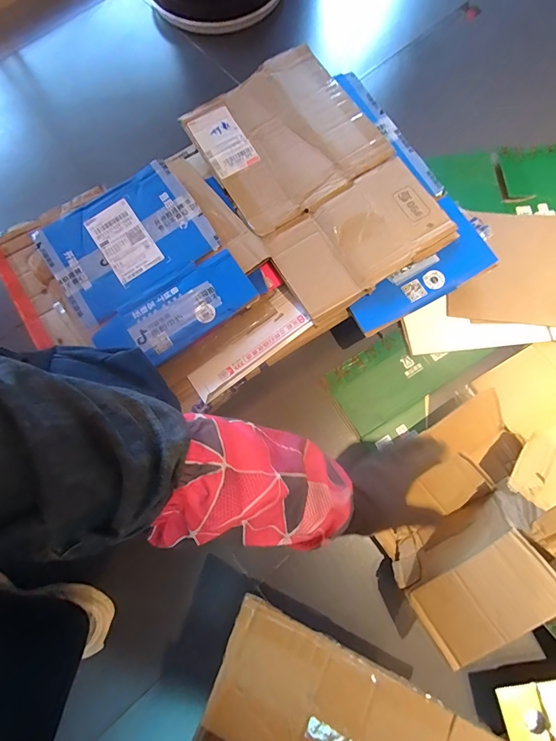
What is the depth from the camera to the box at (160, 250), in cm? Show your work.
Opposite edges: (98, 197), (195, 341)
Real size parallel to the image plane ≈ 26.4 cm
Size in the image = sqrt((195 - 98)^2 + (341 - 197)^2) = 174 px
Focal length ≈ 370 px
Distance = focal length * real size / size in the image = 370 * 26.4 / 174 = 56.1 cm
